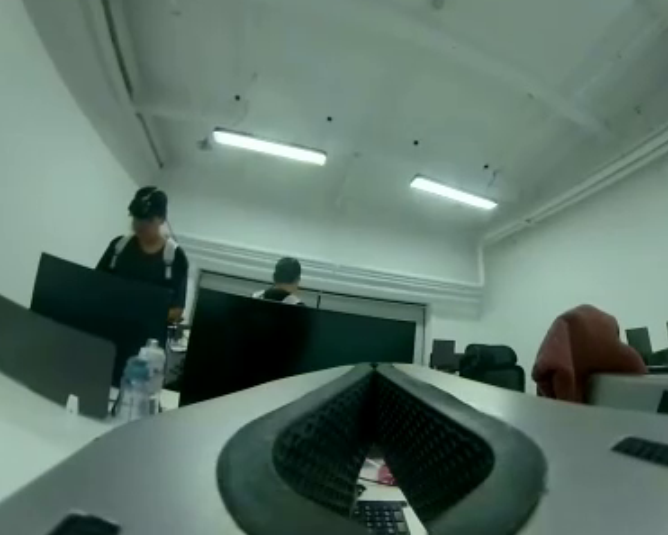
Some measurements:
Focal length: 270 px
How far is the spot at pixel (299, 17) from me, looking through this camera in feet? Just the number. 5.6
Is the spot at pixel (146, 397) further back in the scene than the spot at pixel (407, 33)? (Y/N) N.
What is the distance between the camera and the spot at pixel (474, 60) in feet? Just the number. 5.5
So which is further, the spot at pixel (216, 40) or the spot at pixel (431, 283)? spot at pixel (431, 283)
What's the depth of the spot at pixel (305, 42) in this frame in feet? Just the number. 6.3
